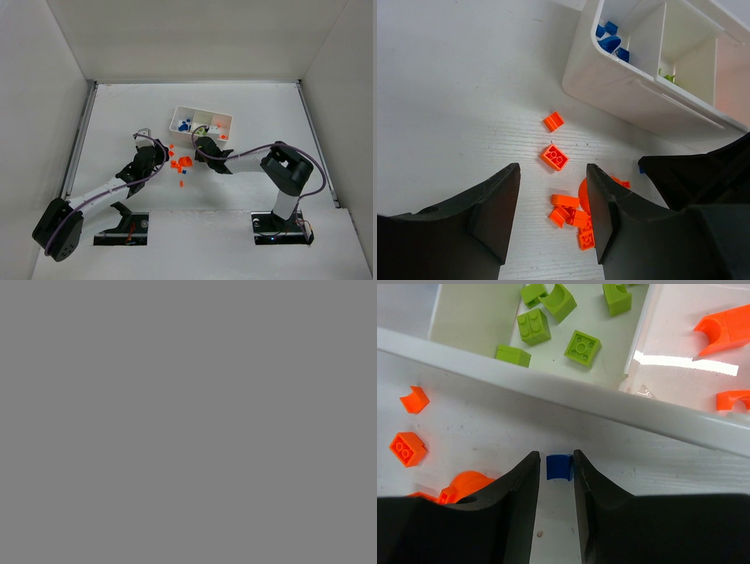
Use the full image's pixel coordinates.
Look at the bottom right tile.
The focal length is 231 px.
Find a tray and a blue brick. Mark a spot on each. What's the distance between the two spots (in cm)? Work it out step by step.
Tray: at (610, 409), depth ≈ 5.4 cm
Blue brick: at (559, 467), depth ≈ 14.8 cm
Difference in the image plane ≈ 3.3 cm
Depth difference = 14.8 - 5.4 = 9.4 cm
Straight-line distance = √(difference in the image plane² + depth difference²) = √(3.3² + 9.4²) = 10.0 cm
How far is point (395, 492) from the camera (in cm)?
19.8
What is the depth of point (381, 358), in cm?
19.9
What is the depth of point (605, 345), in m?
0.14
